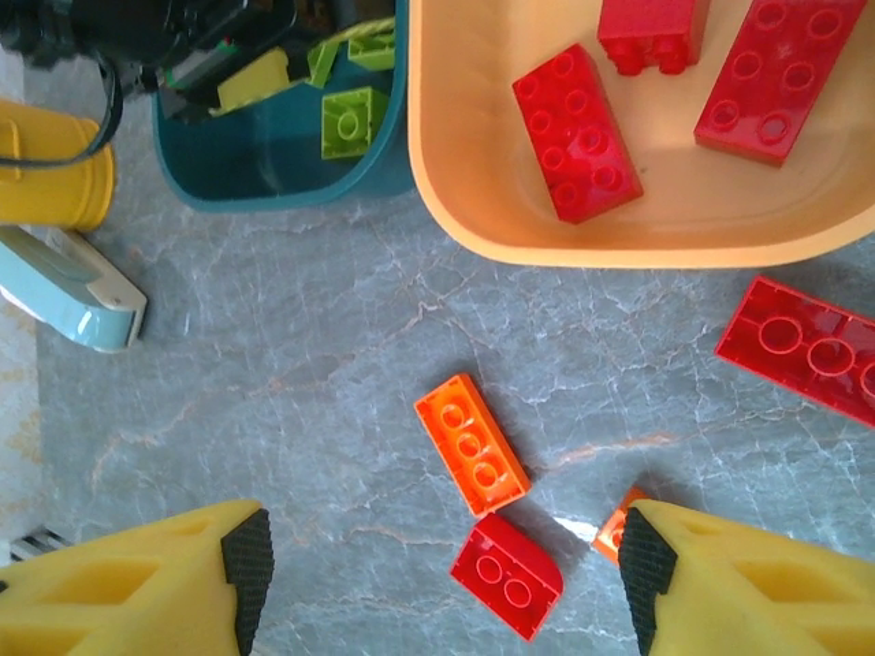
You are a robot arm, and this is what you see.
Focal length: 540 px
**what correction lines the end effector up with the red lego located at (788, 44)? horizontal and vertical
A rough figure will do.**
right 11 cm; up 8 cm

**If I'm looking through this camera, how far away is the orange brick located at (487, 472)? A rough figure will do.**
26 cm

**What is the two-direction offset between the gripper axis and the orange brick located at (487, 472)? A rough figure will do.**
right 2 cm; down 10 cm

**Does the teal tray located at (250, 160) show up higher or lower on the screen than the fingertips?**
higher

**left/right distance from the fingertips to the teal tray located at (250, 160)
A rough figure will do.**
left 12 cm

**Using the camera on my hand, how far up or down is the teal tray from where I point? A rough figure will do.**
up 2 cm

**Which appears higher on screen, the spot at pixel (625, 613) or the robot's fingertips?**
the robot's fingertips

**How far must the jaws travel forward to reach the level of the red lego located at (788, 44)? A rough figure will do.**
13 cm

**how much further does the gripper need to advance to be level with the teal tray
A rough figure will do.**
27 cm

